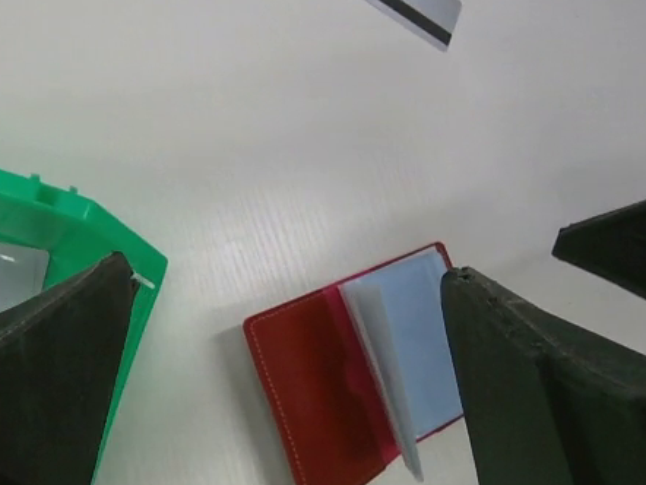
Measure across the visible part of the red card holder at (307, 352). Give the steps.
Actual span: about 10.3 cm
Edges: (330, 285), (390, 461)
Apparent span = sqrt((390 - 330)^2 + (461 - 285)^2) = 186 px
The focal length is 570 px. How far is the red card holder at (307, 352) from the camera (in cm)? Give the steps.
Depth = focal length * actual span / apparent span = 570 * 10.3 / 186 = 31.6 cm
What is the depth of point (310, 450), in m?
0.293
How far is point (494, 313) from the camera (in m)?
0.111
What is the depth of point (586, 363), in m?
0.083
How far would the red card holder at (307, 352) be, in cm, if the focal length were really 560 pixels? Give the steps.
Depth = focal length * actual span / apparent span = 560 * 10.3 / 186 = 31.0 cm
